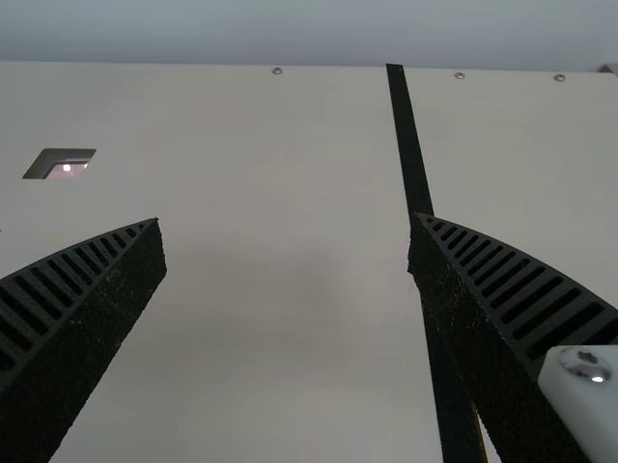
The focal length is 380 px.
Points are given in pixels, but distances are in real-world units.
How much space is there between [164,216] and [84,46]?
0.406m

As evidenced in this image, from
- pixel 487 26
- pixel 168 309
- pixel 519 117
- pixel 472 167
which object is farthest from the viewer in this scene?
pixel 487 26

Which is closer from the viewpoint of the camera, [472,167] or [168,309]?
[168,309]

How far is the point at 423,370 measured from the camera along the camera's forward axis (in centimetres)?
27.6

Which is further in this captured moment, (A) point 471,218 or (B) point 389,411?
(A) point 471,218

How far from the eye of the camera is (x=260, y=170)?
16.17 inches

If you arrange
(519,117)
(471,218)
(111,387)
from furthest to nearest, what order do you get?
(519,117), (471,218), (111,387)

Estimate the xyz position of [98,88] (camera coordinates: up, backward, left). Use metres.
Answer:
(0.195, -0.513, 0.288)

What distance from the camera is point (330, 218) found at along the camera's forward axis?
369 millimetres

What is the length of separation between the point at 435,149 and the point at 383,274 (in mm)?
186

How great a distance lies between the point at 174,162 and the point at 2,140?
0.709ft

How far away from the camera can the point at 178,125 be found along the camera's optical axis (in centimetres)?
45.9

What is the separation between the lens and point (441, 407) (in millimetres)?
258

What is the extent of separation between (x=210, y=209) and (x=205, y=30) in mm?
342

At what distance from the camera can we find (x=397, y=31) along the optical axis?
1.823 ft

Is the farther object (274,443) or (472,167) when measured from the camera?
(472,167)

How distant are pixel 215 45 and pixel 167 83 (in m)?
0.113

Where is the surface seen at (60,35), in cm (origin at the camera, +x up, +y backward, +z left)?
(30.0, -57.4, 38.2)

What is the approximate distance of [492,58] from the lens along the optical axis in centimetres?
57.8

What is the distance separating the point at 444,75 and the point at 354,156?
22.3 cm

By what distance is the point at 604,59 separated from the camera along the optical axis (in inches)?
22.52

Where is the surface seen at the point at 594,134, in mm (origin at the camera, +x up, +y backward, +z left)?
(117, -453, -344)

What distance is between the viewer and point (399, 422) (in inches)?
10.00
